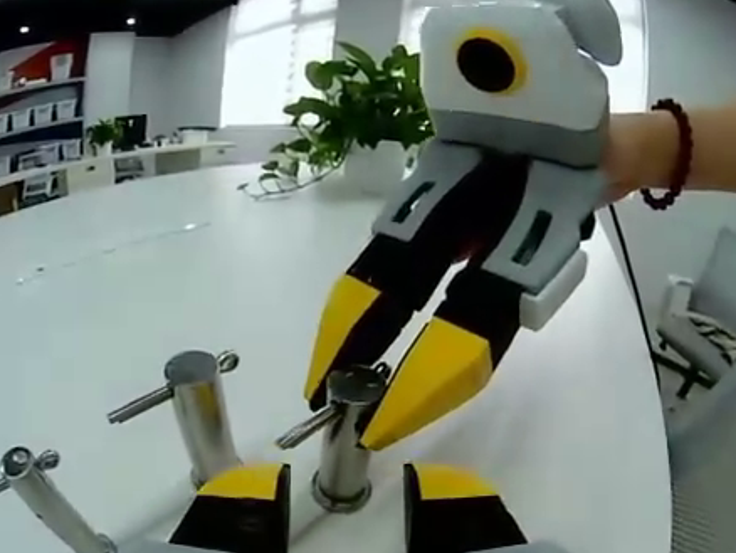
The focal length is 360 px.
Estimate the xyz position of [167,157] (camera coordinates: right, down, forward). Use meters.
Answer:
(-2.159, -1.366, 3.296)

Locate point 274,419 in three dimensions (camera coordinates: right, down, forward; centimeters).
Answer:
(-4.8, 7.4, 16.9)

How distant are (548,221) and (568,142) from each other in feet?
0.105

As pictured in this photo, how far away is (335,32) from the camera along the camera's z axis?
8.504 ft

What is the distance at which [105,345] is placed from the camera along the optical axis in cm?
19.6

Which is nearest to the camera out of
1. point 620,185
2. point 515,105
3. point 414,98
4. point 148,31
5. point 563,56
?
point 563,56

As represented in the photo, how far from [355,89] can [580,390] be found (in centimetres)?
70.2

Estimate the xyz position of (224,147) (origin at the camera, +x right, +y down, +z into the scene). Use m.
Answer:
(-1.357, -1.282, 3.080)

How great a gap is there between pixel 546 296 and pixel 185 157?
3709mm

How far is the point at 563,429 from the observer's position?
181 millimetres

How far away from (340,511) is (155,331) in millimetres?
183

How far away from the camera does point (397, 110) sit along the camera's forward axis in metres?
0.697

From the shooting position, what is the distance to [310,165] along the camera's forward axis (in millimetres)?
732

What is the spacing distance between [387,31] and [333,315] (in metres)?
2.964

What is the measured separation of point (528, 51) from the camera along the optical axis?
0.093 meters

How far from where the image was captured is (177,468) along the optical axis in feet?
0.418

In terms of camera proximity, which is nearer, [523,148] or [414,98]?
[523,148]

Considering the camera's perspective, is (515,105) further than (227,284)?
No

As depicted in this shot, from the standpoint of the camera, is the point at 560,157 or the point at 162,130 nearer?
the point at 560,157

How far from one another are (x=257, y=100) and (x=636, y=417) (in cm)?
410.1

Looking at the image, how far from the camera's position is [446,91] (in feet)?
0.419

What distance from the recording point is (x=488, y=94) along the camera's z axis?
0.381ft

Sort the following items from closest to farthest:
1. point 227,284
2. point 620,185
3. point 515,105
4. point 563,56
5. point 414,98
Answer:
point 563,56 → point 515,105 → point 620,185 → point 227,284 → point 414,98
